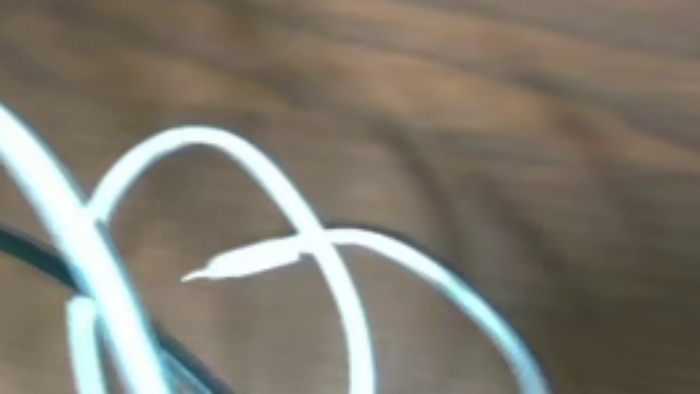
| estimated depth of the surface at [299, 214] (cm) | 21.3 |
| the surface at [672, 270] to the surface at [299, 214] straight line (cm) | 8.5 |
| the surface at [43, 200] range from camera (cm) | 23.2 |
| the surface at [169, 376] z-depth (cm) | 20.7 |
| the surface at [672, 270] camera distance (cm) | 18.9 |
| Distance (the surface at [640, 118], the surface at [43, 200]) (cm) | 15.2 |
